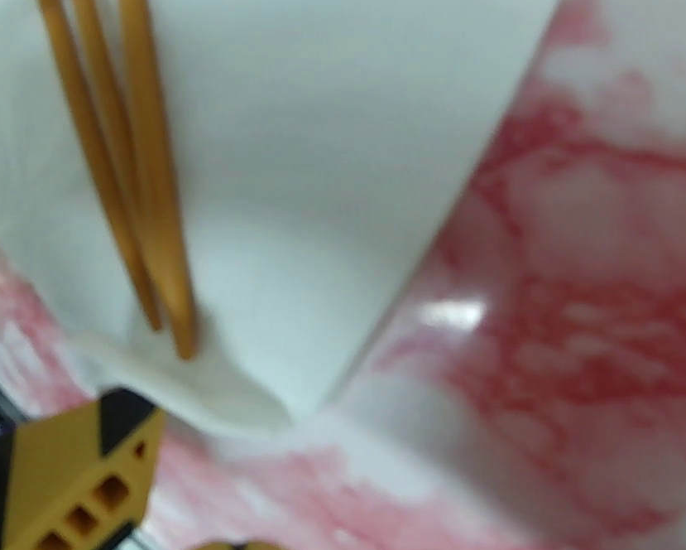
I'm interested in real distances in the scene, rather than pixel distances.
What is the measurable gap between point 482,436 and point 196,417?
2.82 inches

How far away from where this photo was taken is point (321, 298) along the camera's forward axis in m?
0.112

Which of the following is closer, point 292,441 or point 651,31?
point 651,31

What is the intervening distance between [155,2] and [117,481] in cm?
12.5

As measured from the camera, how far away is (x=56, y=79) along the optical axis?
148 millimetres

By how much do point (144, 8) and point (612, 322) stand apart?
0.120 meters

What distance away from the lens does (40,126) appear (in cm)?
16.3

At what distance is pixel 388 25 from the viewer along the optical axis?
8.5 cm

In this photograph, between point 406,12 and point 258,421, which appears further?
point 258,421

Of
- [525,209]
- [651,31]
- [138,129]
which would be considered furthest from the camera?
[138,129]

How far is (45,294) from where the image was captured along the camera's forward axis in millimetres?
194

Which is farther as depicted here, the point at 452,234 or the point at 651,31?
the point at 452,234

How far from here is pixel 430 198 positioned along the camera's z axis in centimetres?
9.1

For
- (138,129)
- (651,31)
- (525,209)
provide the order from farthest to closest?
(138,129) → (525,209) → (651,31)

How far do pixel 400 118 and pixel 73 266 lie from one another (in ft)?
0.435

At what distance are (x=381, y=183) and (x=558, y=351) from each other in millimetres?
42

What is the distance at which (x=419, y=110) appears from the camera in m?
0.088

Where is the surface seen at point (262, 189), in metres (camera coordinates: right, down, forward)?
(-0.016, -0.018, 0.113)

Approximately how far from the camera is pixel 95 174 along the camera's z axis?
0.462 feet

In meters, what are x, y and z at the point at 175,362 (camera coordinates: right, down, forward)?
(-0.045, 0.024, 0.144)

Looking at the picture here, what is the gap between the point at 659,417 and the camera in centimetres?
7.5

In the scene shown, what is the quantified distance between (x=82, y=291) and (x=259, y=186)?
9.5 centimetres

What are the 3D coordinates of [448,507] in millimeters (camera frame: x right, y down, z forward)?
(24, 47, 106)
